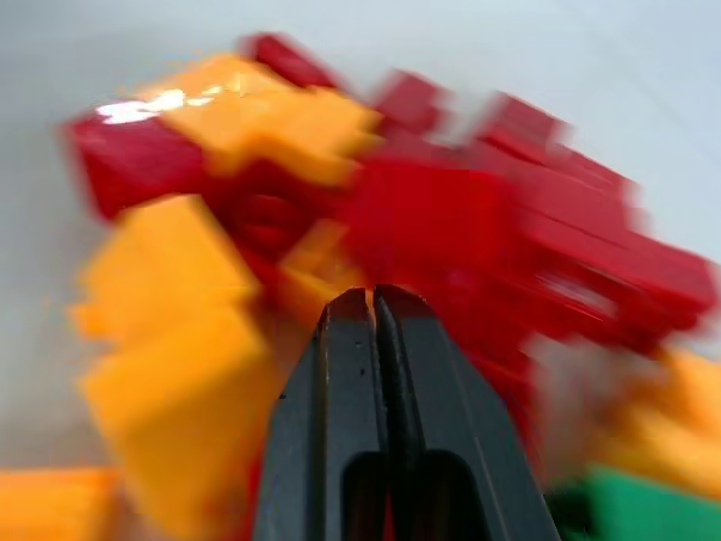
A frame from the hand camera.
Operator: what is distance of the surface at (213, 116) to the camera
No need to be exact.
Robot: 13 cm or so.
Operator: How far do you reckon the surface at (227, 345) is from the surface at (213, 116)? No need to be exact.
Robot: 7 cm or so.
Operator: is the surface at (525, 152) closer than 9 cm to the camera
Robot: Nope.
